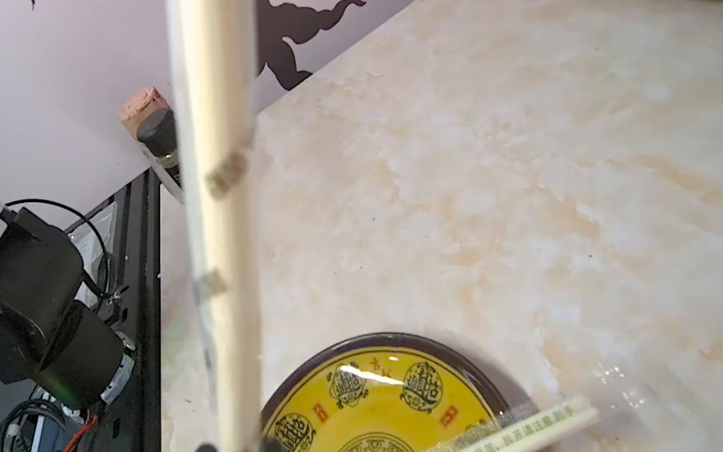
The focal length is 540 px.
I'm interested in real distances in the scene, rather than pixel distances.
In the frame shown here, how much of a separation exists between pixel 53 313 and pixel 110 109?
13.78 inches

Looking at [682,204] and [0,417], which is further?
[0,417]

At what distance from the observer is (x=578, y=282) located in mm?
315

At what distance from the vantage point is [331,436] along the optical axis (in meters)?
0.311

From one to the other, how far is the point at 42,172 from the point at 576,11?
0.608 meters

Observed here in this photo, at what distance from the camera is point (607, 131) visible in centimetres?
37.0

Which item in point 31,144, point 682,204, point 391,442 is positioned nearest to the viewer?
point 391,442

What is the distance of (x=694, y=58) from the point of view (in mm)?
377

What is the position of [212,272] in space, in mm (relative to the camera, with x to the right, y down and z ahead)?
(-17, 5, 59)

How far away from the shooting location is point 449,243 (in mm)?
369

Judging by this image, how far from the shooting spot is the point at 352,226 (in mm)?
422

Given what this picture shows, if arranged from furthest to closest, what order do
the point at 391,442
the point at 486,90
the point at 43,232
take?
the point at 486,90 → the point at 43,232 → the point at 391,442

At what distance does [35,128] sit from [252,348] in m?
0.668

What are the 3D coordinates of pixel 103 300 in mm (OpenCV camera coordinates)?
(-247, 67, 480)

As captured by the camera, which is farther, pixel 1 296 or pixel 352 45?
pixel 352 45

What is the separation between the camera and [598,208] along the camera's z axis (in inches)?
13.32

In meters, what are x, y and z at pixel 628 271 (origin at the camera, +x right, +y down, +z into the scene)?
(0.127, 0.019, 0.307)

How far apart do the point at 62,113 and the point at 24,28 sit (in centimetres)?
10.4

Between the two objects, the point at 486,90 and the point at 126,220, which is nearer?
the point at 486,90

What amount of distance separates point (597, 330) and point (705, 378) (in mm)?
43

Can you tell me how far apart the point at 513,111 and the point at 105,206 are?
50.8 centimetres

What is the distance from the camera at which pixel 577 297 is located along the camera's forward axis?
310 millimetres

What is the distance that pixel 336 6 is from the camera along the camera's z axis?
64.7 centimetres
